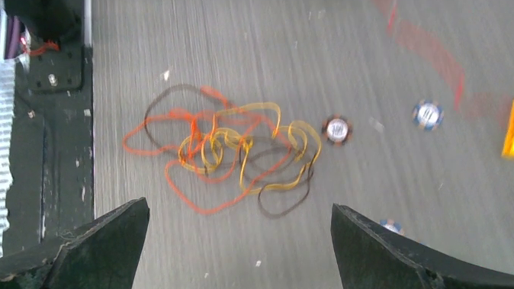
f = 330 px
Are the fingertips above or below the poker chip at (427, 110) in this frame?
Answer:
below
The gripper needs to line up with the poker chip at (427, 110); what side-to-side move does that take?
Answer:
right: 25.3 cm
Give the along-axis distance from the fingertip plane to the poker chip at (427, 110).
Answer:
26.9 cm
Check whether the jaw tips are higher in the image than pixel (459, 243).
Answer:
yes
